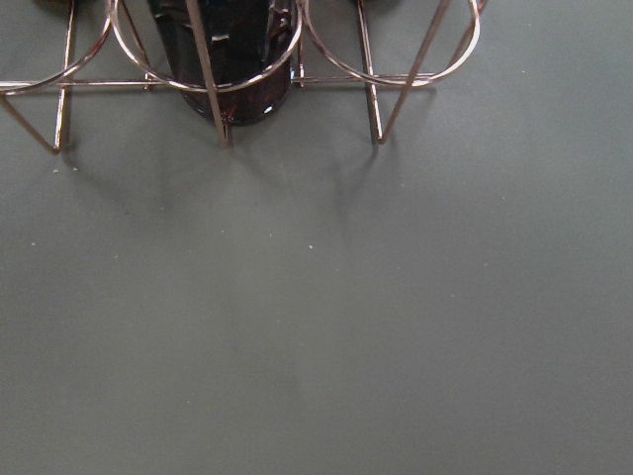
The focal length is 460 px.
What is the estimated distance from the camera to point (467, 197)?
0.879 ft

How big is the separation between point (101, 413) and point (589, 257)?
0.898 feet

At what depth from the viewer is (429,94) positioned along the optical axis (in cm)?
28.6

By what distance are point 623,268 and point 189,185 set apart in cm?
25.2

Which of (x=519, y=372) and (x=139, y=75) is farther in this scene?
(x=139, y=75)

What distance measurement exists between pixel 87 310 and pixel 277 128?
0.468 ft

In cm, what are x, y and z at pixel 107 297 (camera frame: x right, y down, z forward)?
(-10.7, 3.0, 23.5)

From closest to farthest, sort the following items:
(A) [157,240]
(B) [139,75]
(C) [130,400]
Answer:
(C) [130,400]
(A) [157,240]
(B) [139,75]

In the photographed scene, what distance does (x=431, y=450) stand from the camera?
227mm

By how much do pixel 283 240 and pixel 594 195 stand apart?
0.619 ft

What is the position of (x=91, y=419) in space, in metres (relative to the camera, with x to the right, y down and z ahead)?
(-0.108, 0.086, 0.219)

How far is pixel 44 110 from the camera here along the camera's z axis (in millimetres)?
261

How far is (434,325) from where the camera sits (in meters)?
0.245

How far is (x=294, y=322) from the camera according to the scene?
0.239 metres

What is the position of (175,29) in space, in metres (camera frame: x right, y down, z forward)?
(-0.060, -0.089, 0.195)

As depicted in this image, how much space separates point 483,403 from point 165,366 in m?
0.162

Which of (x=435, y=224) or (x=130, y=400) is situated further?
(x=435, y=224)

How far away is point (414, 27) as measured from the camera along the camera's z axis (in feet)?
0.983

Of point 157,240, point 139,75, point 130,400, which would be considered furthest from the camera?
point 139,75

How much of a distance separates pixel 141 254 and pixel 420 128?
177 millimetres

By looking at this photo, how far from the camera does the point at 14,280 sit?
0.766ft

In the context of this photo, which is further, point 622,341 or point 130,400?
point 622,341

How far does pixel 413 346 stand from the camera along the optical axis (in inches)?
9.49
